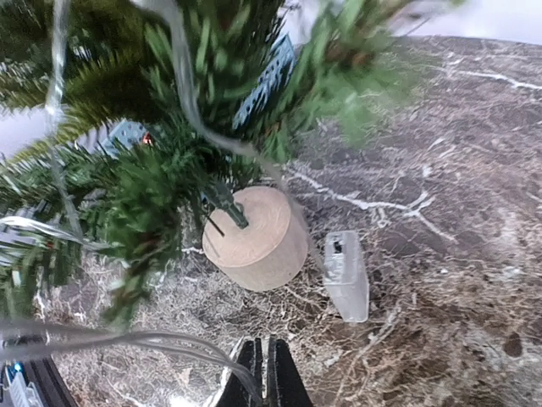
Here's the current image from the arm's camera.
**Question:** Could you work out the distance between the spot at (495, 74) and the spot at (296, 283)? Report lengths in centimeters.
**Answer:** Approximately 37.0 centimeters.

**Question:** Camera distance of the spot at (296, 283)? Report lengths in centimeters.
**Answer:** Approximately 23.0 centimeters.

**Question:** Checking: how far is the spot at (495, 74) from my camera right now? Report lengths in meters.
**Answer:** Approximately 0.272 meters.

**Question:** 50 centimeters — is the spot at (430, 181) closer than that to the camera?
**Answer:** Yes.

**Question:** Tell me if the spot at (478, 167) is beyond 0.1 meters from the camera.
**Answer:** Yes.

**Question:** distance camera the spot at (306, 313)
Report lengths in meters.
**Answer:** Approximately 0.211 meters.

